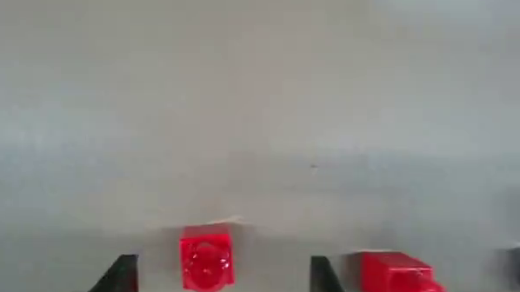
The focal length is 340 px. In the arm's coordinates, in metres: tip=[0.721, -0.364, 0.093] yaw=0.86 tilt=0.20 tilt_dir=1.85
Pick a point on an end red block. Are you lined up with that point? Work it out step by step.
End red block: pixel (208, 262)
Going straight down, the gripper lands at: (222, 241)
Error right in the picture ≈ -0.009 m
Error up in the picture ≈ -0.010 m
Picture right, in the arm's axes = (cos(yaw), sin(yaw)) = (cos(0.86), sin(0.86)) = (0.652, 0.758)
Picture up, in the arm's axes = (-sin(yaw), cos(yaw)) = (-0.758, 0.652)
Move = error right × picture right + error up × picture up = -0.009 × (0.652, 0.758) + (-0.010) × (-0.758, 0.652) = (0.002, -0.013) m
Target = tip + move = (0.721, -0.364) + (0.002, -0.013) = (0.723, -0.377) m
Length of the move = √(0.002² + (-0.013)²) = 0.013 m
Lined up (within 0.02 m)? 0.013 < 0.02, so yes
